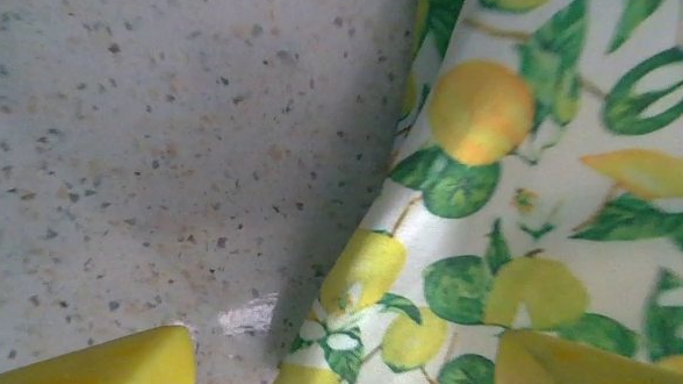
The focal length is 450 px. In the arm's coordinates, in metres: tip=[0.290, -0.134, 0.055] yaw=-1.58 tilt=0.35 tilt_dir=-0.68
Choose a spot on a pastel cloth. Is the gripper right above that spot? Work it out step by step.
Pastel cloth: at (541, 205)
Where the gripper would land: (323, 304)
Error right in the picture ~ 0.052 m
Error up in the picture ~ 0.025 m
Picture right, in the arm's axes = (cos(yaw), sin(yaw)) = (cos(-1.58), sin(-1.58)) = (-0.009, -1.000)
Picture up, in the arm's axes = (-sin(yaw), cos(yaw)) = (1.000, -0.009)
Move = error right * picture right + error up * picture up = 0.052 * (-0.009, -1.000) + 0.025 * (1.000, -0.009) = (0.025, -0.052) m
Target = tip + move = (0.290, -0.134) + (0.025, -0.052) = (0.315, -0.186) m
Length of the move = sqrt(0.025**2 + (-0.052)**2) = 0.058 m
Lined up (within 0.02 m)? 0.058 >= 0.02, so no
